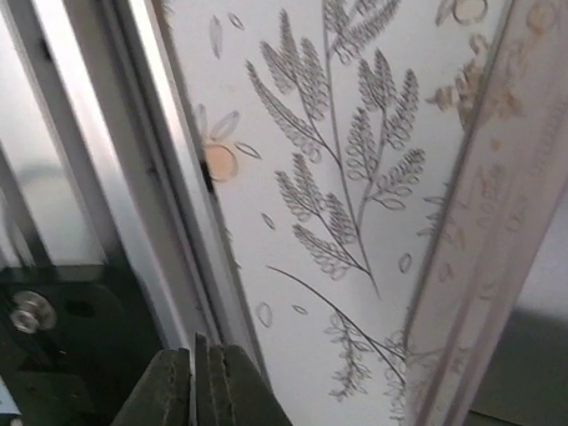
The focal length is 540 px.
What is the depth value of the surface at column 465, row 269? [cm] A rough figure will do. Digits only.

14

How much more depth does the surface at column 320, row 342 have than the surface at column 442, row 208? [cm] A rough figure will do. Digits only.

3

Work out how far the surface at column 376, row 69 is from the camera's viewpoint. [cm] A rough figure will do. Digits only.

12

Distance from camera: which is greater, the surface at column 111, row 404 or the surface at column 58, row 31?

surface at column 111, row 404

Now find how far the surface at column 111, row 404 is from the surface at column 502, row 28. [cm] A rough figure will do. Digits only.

17

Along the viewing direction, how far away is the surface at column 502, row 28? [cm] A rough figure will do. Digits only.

11

